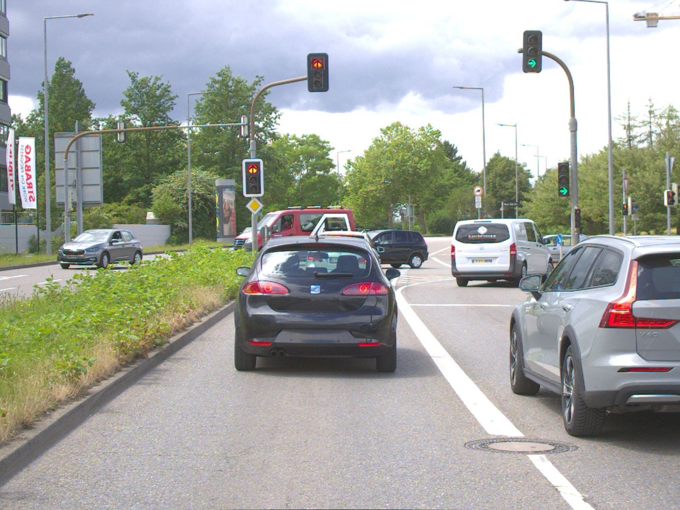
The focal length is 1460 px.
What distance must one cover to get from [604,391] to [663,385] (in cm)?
46

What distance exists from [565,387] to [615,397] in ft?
5.70

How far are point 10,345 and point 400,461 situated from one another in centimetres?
372

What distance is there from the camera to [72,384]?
38.6ft

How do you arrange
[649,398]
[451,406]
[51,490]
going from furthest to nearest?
[451,406]
[649,398]
[51,490]

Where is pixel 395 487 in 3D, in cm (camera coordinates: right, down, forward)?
(34, 140, 881)

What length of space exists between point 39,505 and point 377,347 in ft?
22.5

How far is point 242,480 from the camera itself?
900 cm

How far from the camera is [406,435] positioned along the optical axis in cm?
1085

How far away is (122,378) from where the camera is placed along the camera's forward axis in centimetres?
1329

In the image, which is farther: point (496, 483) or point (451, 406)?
point (451, 406)

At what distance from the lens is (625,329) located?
9.76 meters

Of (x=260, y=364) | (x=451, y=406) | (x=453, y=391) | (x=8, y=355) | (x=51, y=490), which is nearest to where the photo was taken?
(x=51, y=490)

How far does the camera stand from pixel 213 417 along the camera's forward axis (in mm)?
11869

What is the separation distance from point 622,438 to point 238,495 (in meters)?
3.23

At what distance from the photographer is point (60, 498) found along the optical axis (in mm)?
8264

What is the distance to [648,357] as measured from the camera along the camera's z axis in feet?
31.2

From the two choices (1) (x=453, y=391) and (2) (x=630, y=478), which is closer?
(2) (x=630, y=478)

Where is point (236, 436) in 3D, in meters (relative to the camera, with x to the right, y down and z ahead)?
(-0.77, 1.33, 10.72)

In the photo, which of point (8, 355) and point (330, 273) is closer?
point (8, 355)

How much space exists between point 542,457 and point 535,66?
82.3 ft

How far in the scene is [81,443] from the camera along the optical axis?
10.3m

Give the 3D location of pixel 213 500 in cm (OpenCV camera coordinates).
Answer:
(-72, 138, 823)
